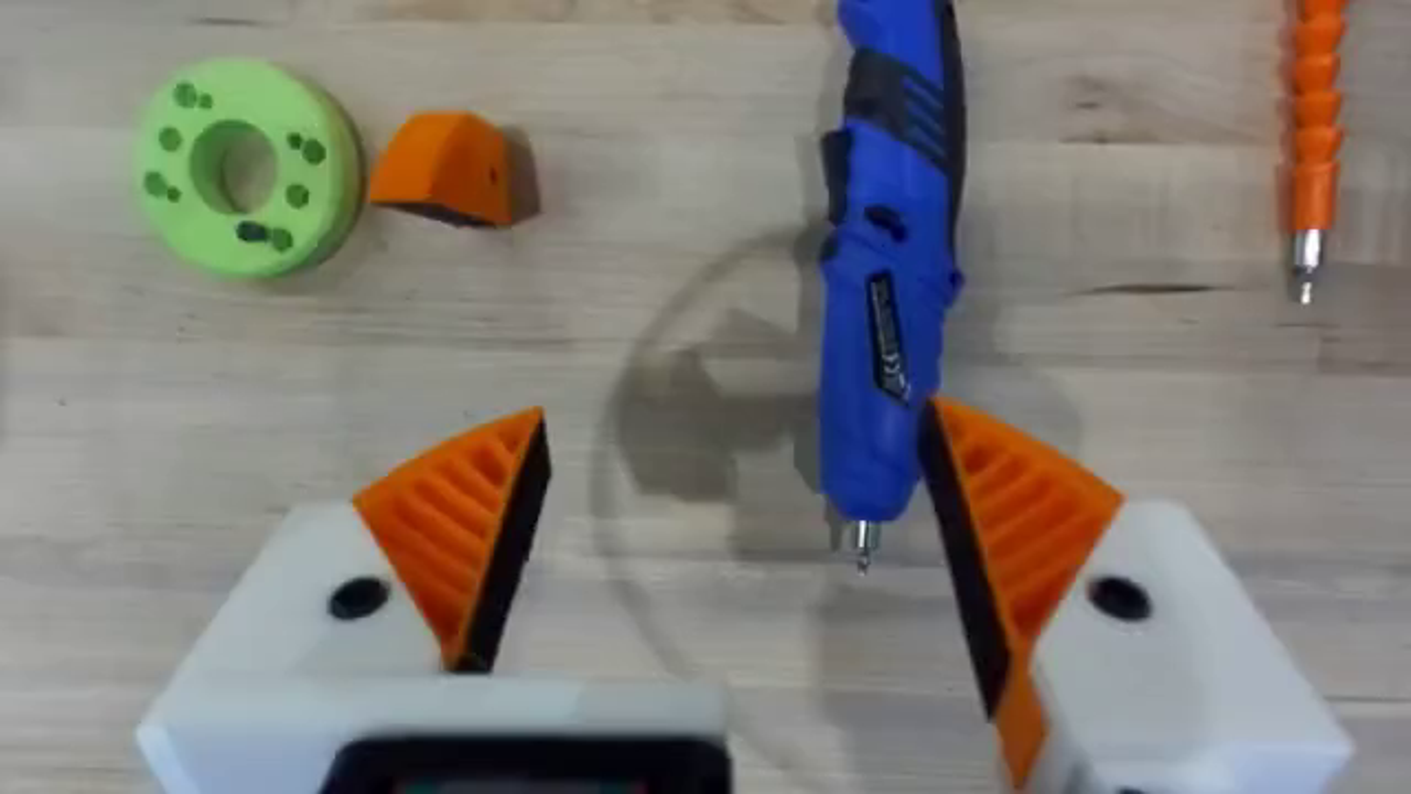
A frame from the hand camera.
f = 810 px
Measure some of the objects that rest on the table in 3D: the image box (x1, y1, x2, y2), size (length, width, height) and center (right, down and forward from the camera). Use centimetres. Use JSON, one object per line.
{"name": "orange plastic part", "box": [370, 112, 514, 227], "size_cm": [3.9, 2.4, 8.9], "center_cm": [-9.3, -8.4, 30.3]}
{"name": "green plastic ring", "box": [137, 60, 362, 278], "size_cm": [9.0, 8.6, 2.2], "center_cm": [-19.0, -9.5, 34.3]}

